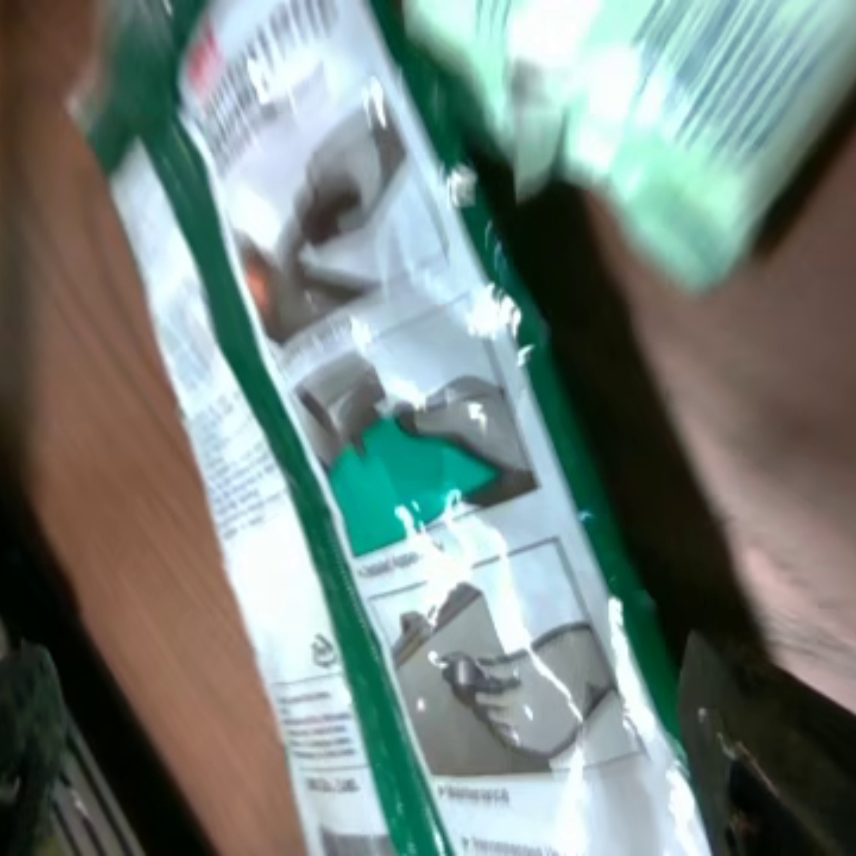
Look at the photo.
1. Is the package at pixel [671, 98] rightward of where the gripper currently is?
yes
2. Please estimate how far the package at pixel [671, 98] lies ahead of the gripper tips along its pointing axis.
2.1 in
3. Using the camera on my hand, how far up or down is the package at pixel [671, 98] from where I point?
2.7 in up
